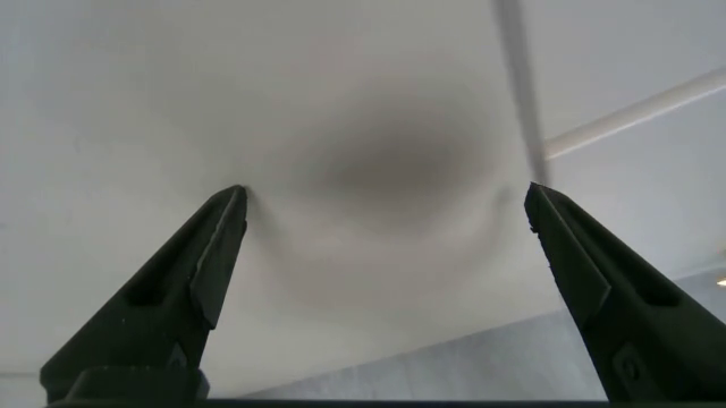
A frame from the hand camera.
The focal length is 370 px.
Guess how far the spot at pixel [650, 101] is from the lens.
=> Around 4.7 in.
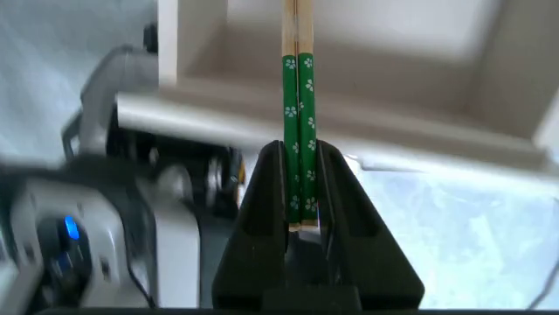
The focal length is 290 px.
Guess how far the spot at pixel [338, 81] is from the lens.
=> Around 14.9 in.
